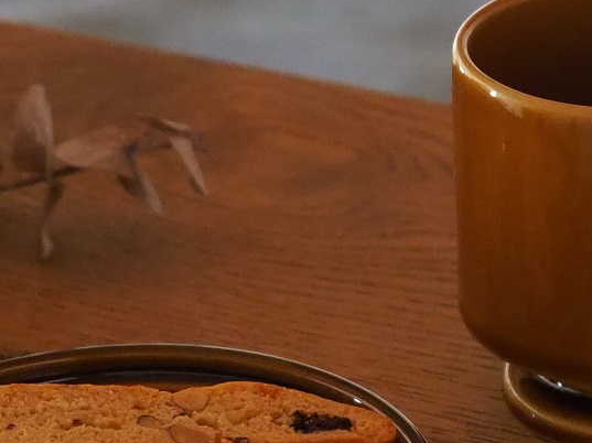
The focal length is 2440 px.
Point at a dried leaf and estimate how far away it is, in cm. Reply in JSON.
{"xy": [33, 132], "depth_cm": 64.8}
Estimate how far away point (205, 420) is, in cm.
52.1
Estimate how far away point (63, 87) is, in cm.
72.8
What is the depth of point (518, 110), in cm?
52.8
